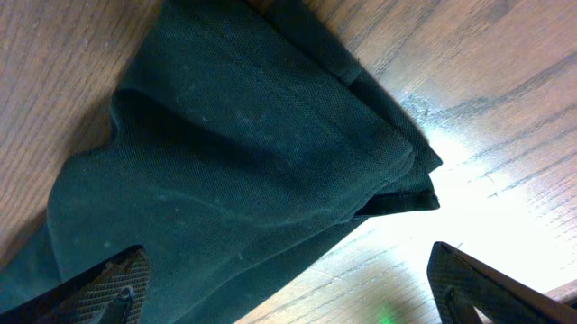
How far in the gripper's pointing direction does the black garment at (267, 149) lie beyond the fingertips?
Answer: 59 mm
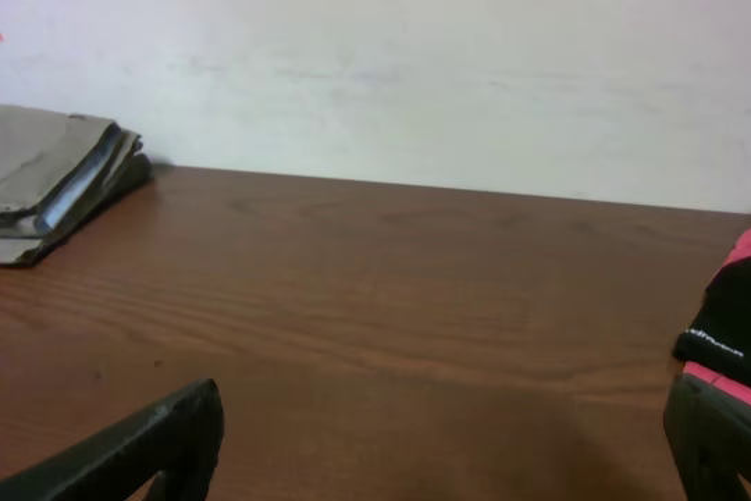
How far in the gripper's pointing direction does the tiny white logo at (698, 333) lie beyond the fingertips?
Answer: 226 mm
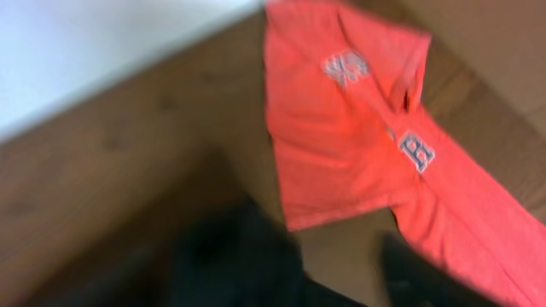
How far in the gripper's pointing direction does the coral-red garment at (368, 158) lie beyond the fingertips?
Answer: 283 mm
